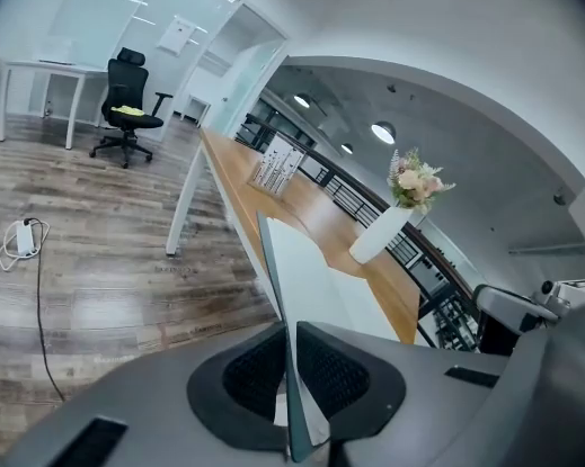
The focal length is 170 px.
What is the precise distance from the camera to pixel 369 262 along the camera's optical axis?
0.54 meters

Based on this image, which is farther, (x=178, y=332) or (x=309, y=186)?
(x=309, y=186)

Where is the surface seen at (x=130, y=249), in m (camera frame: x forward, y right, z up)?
(0.762, -0.945, -0.081)

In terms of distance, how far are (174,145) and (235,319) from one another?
2.74 meters

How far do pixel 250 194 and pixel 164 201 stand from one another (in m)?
1.31

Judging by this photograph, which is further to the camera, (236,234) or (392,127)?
(392,127)

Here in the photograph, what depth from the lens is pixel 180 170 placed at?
176.1cm

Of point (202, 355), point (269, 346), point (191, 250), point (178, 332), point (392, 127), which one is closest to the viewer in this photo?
point (202, 355)

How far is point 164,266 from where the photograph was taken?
0.84 m

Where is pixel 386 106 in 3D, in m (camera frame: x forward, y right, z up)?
(3.140, 2.134, 2.930)

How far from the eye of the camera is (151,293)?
2.253 feet

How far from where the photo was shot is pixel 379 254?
756 mm

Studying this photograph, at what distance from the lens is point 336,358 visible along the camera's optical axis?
0.231ft

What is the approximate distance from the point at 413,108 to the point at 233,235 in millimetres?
4103

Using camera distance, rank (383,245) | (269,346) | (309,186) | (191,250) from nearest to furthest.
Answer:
(269,346) → (383,245) → (309,186) → (191,250)

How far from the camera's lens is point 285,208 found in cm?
43.0

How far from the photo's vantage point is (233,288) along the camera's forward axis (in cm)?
103.4

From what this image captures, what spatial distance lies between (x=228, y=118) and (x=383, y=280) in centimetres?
332.2

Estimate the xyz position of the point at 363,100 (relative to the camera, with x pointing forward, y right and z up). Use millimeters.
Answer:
(3462, 1747, 3287)

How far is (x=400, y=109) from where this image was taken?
9.533ft

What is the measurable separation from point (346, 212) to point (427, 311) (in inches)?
32.84

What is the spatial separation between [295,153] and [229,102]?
3.37 metres

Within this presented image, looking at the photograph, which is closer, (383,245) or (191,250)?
(383,245)
